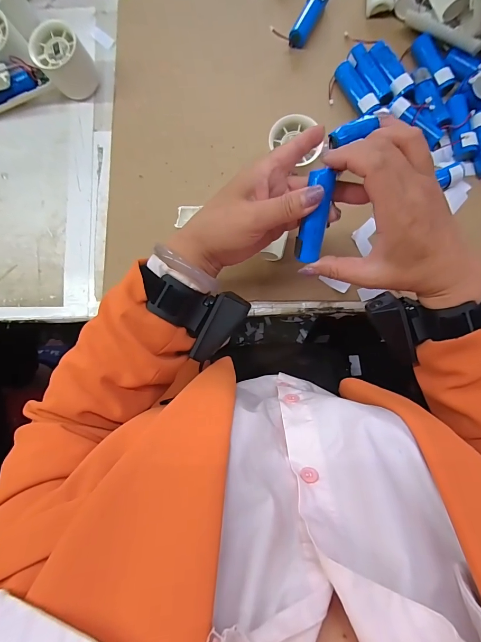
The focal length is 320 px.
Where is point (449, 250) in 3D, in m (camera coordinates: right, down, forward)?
(0.160, -0.054, 0.246)

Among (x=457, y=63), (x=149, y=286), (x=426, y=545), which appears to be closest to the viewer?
(x=426, y=545)

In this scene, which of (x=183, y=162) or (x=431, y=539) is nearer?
(x=431, y=539)

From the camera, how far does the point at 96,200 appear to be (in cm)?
39.7

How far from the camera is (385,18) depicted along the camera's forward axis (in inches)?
16.05

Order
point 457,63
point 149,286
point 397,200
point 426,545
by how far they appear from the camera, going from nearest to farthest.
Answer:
point 426,545 < point 397,200 < point 149,286 < point 457,63

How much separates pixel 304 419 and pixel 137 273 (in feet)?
0.601

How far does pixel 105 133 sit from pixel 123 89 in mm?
60

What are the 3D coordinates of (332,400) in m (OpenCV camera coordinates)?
(0.074, 0.064, 0.256)

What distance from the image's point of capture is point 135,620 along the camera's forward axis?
12.6cm

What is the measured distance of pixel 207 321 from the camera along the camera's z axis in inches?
11.47

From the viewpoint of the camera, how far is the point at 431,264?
0.813 ft

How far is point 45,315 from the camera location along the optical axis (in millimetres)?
380

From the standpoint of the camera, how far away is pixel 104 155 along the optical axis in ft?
1.323

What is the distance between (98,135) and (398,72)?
1.229 ft

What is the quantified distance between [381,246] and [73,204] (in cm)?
35.9

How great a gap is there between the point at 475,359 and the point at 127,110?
1.538 feet

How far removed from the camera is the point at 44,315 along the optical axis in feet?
1.248

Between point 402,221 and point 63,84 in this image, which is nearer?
point 402,221

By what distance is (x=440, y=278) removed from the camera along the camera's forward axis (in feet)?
0.829

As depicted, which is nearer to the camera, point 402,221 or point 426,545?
point 426,545

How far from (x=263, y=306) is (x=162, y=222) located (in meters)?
0.162

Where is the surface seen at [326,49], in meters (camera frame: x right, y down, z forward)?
(0.111, -0.347, 0.410)
